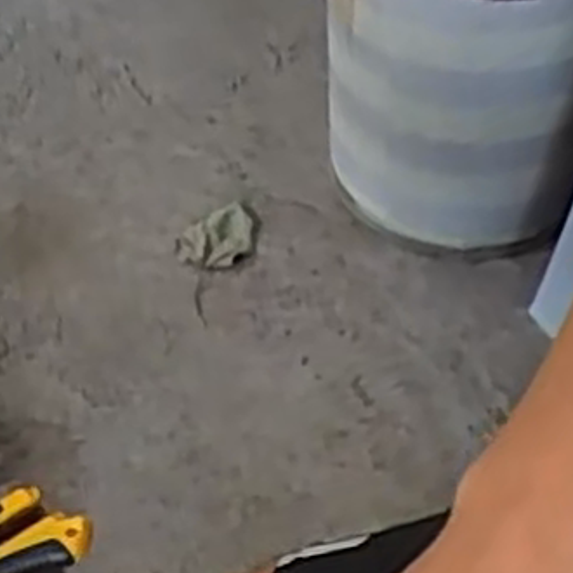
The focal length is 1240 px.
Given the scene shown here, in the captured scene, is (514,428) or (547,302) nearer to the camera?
(514,428)

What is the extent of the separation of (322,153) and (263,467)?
1.772 ft

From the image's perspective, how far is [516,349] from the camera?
1617 mm

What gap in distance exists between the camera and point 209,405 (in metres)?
1.555

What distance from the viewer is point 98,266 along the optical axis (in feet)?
5.634

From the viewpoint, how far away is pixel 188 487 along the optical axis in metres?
1.477

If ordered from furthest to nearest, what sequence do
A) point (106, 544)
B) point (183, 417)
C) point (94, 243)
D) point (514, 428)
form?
point (94, 243) > point (183, 417) > point (106, 544) > point (514, 428)

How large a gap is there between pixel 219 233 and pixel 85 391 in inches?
13.03

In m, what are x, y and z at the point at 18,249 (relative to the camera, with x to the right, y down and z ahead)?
(-0.378, -0.052, 1.744)

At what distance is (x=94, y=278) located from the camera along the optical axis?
1.701m

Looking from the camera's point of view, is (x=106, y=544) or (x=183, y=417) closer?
(x=106, y=544)

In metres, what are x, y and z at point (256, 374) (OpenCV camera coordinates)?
(-0.039, 0.113, 1.590)

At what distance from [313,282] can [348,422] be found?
0.237 metres

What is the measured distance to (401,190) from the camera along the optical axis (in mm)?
1691

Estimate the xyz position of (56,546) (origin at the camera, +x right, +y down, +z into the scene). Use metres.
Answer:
(-0.100, 0.113, 0.534)

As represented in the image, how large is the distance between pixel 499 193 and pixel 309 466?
1.483ft

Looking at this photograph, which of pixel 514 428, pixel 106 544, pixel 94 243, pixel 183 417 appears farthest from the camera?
pixel 94 243

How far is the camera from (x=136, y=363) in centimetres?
158.6

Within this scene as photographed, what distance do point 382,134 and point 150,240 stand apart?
36.4cm

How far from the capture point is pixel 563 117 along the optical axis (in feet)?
5.208

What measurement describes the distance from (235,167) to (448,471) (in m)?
0.611

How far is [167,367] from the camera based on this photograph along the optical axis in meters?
1.587

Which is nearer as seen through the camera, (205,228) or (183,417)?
(183,417)
